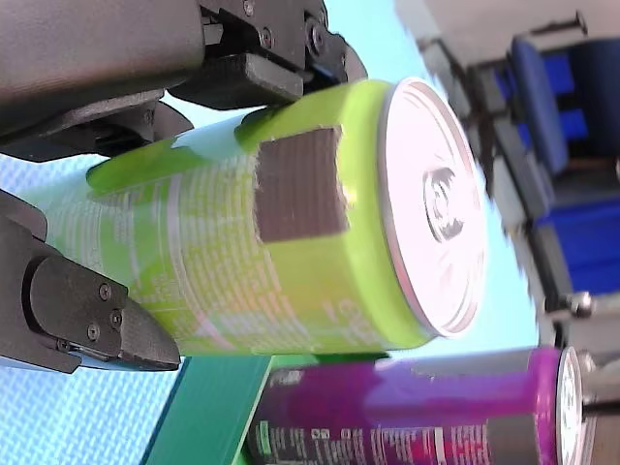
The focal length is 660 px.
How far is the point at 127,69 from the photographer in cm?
8.4

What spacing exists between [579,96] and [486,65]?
0.46 m

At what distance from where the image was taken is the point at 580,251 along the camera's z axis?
3.08 meters

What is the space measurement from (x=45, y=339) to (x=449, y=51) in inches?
97.72

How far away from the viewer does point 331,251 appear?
113mm

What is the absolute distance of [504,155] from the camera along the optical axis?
9.402ft

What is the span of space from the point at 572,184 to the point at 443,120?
10.708 feet

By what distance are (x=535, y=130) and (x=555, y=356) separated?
194.5 cm

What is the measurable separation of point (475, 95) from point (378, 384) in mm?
2342

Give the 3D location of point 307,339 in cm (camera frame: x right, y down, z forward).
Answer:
(0.9, 1.6, 12.9)

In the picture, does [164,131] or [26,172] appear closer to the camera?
[164,131]

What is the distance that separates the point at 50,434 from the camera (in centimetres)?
20.7

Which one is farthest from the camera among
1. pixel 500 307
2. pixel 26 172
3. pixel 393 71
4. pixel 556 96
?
pixel 556 96

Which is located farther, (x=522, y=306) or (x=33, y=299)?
(x=522, y=306)

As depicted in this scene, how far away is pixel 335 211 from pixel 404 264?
0.049ft

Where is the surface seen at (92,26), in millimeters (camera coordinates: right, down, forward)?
(-22, -31, 77)

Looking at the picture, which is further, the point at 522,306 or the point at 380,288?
the point at 522,306

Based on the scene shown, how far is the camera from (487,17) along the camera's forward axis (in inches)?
91.83

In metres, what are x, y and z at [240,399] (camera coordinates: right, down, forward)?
(-0.008, 0.054, 0.245)

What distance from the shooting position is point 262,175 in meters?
0.12

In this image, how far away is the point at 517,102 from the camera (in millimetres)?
2013

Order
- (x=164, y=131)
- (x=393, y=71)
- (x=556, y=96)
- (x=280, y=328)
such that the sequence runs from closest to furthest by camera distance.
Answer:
1. (x=280, y=328)
2. (x=164, y=131)
3. (x=393, y=71)
4. (x=556, y=96)

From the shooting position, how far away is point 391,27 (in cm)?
52.0
